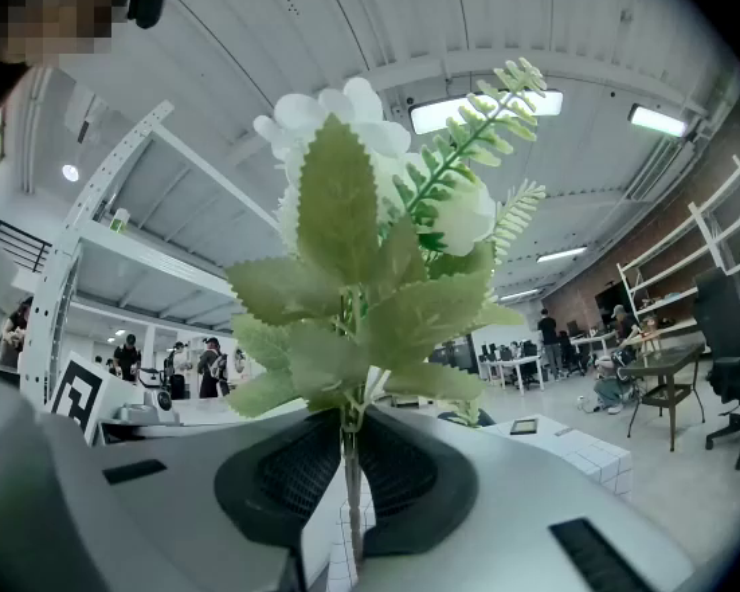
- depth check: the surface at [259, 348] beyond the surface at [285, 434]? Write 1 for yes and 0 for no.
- 1
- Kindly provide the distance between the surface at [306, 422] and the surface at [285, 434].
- 0.5 inches
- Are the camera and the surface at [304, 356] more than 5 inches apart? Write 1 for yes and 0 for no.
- 0
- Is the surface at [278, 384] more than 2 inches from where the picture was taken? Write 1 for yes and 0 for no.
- 1
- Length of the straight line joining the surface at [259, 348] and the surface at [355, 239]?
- 2.9 inches
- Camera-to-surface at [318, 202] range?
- 3.0 inches
